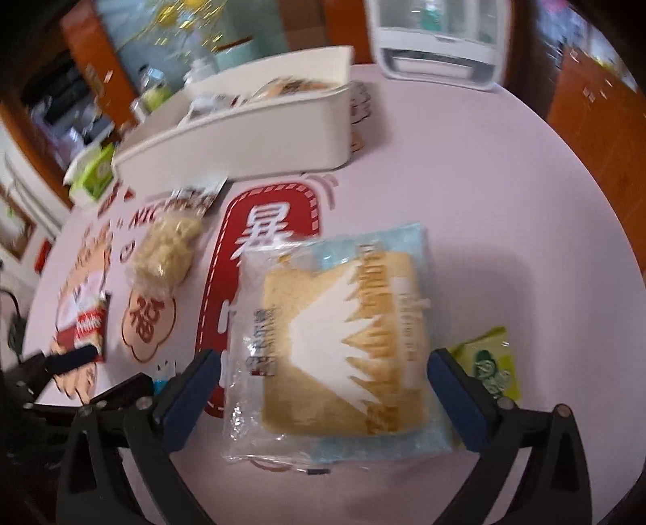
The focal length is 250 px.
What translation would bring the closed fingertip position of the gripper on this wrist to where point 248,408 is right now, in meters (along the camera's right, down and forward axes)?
(-0.048, 0.043, 0.003)

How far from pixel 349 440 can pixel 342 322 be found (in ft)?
0.202

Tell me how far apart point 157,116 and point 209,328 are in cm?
36.0

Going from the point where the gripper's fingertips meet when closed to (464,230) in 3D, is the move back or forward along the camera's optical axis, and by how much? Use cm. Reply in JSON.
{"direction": "forward", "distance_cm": 4.2}

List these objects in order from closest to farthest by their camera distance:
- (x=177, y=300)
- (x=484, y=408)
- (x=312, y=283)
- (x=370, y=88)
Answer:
1. (x=484, y=408)
2. (x=312, y=283)
3. (x=177, y=300)
4. (x=370, y=88)

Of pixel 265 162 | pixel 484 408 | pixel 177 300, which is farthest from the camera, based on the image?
pixel 265 162

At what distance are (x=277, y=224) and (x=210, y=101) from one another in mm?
277

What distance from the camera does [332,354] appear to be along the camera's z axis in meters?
0.116

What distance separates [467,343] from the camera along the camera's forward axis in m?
0.129

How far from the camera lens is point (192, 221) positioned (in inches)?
7.75

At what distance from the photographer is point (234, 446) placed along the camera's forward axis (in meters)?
0.125

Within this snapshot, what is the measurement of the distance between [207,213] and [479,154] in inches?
11.92

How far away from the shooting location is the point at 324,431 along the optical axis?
101 mm

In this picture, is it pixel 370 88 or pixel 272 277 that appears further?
pixel 370 88

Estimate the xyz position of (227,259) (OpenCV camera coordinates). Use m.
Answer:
(-0.079, -0.015, 0.193)

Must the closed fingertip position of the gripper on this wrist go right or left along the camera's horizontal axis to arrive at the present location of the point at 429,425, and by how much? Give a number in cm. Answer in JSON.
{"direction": "right", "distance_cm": 5.2}

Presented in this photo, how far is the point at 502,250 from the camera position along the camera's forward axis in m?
0.157

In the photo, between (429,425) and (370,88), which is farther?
(370,88)

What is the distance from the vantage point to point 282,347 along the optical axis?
12.4 centimetres

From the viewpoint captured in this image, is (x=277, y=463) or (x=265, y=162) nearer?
(x=277, y=463)

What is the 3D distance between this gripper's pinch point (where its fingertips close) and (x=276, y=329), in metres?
0.028

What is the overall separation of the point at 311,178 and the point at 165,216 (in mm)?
149

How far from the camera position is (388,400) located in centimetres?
10.1

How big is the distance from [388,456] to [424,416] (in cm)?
2.8

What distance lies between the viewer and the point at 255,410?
12.9cm

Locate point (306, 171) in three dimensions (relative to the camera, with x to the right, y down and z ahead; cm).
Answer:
(-1.7, -10.3, 22.3)

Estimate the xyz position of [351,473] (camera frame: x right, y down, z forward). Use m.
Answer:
(0.016, 0.113, 0.109)
